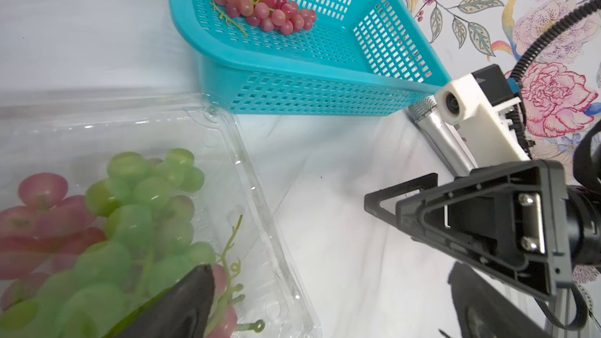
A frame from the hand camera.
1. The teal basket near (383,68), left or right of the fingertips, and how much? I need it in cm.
8.7 centimetres to the right
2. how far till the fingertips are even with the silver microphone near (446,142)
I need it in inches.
12.5 inches
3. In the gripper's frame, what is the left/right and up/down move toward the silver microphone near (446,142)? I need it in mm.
198 millimetres to the right / 107 millimetres down
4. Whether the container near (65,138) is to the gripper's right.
nope
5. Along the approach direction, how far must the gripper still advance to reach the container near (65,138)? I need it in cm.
8.9 centimetres
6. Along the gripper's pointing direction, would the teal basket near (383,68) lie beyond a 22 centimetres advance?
yep
